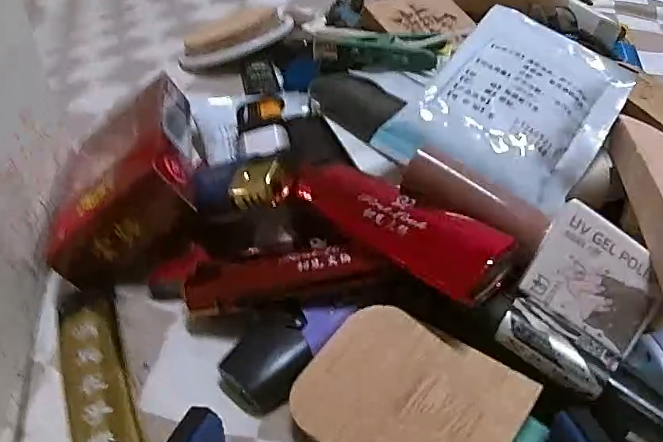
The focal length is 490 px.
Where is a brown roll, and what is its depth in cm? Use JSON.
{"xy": [437, 178], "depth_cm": 13.8}
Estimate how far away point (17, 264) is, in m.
0.132
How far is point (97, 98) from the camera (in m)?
0.262
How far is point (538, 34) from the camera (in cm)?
17.5
